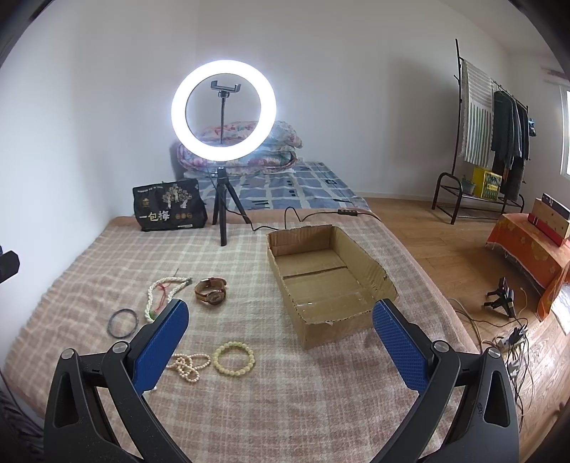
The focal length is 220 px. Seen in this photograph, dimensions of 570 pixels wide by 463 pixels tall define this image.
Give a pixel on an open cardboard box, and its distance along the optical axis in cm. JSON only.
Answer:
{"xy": [328, 274], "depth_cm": 44.1}

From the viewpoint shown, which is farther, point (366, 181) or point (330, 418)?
point (366, 181)

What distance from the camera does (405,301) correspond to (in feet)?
1.19

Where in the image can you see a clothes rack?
(457,113)

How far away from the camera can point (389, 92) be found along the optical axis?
1.39m

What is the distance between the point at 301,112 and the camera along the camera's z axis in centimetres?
152.2

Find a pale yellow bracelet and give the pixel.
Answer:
[233,358]

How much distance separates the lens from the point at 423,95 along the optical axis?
4.453 feet

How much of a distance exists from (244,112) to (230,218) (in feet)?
3.92

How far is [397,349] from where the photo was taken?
2.98 inches

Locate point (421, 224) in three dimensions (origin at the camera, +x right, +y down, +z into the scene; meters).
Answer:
(1.066, -0.094, 1.417)

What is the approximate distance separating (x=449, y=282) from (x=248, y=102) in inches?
69.59

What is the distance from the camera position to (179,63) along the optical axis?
3.333 feet

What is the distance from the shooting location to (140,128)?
2.589 ft

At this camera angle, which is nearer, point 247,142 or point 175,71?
point 247,142

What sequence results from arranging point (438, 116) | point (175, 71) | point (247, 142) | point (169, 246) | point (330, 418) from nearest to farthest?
point (330, 418), point (247, 142), point (169, 246), point (175, 71), point (438, 116)

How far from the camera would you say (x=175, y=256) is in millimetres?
502

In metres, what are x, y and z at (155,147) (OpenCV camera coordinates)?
(-0.669, -0.475, 0.971)

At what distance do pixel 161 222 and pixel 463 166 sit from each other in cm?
239.2

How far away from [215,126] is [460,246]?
1.79 meters
